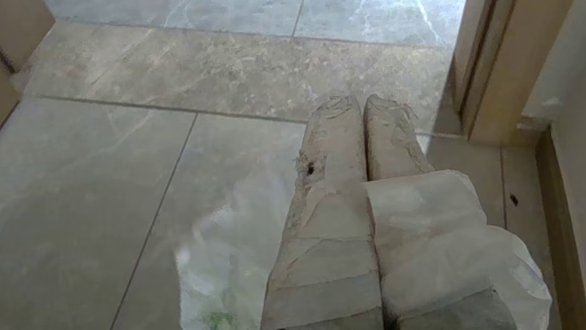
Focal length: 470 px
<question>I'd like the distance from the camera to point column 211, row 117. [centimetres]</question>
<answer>Somewhere near 97.2 centimetres.</answer>
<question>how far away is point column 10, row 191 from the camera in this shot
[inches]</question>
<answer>36.0 inches from the camera.</answer>
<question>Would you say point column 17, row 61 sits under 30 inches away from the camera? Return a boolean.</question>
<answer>false</answer>
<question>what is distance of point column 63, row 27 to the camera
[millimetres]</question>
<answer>Around 1173 millimetres.</answer>
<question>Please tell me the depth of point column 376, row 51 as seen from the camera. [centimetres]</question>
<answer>The depth is 103.6 centimetres.</answer>
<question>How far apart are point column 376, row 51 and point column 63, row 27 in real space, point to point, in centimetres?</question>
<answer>76.8 centimetres</answer>
